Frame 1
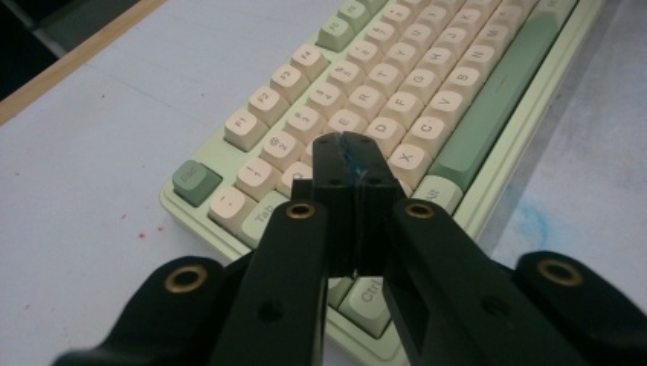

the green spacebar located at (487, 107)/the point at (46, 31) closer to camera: The green spacebar located at (487, 107)
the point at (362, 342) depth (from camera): 12 cm
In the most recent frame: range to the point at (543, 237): 15 cm
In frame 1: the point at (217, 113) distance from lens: 24 cm
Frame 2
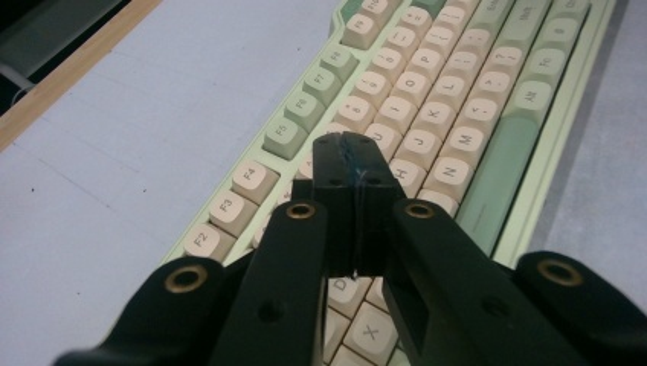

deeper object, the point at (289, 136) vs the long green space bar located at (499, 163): The point at (289, 136)
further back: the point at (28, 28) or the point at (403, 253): The point at (28, 28)
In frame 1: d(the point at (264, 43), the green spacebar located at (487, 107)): 19 cm
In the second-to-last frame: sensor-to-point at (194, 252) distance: 18 cm
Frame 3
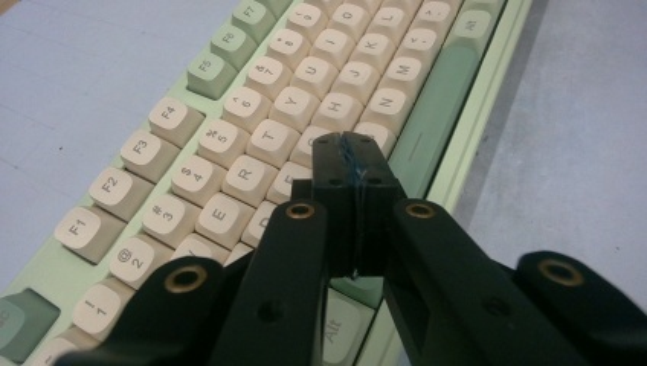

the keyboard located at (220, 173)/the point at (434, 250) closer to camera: The point at (434, 250)
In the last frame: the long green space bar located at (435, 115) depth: 13 cm
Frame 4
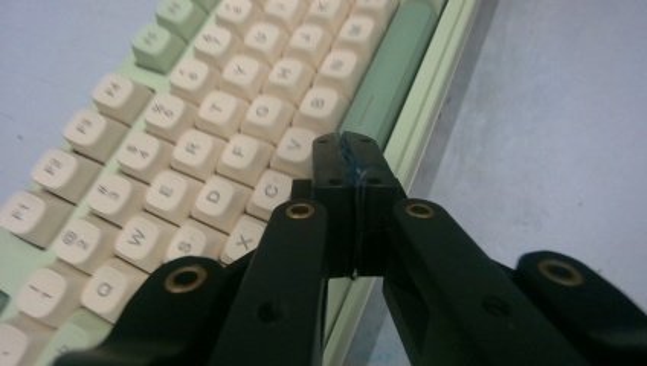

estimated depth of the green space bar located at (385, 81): 12 cm
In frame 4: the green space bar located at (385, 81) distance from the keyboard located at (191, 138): 8 cm
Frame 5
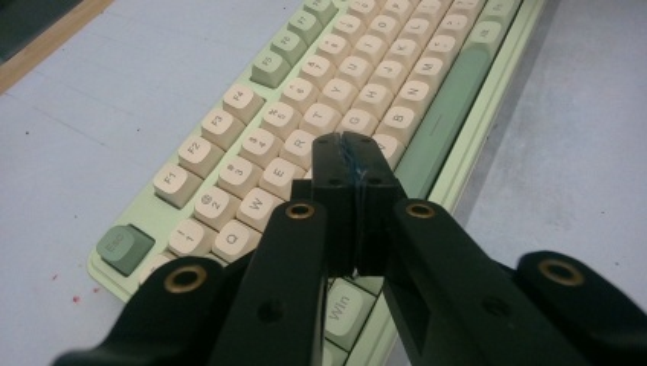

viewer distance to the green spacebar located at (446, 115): 16 cm
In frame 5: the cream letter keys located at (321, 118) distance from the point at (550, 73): 14 cm
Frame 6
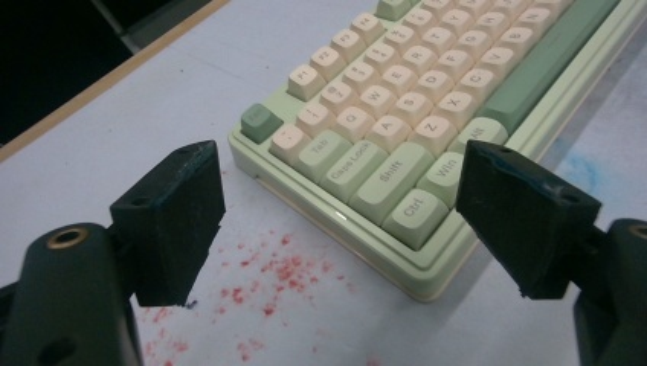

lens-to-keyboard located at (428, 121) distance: 16 cm
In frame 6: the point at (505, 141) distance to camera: 15 cm
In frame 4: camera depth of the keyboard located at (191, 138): 13 cm
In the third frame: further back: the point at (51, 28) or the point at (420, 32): The point at (51, 28)
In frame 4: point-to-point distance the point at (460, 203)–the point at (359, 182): 6 cm
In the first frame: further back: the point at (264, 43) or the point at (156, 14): The point at (156, 14)
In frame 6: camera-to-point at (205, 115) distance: 27 cm
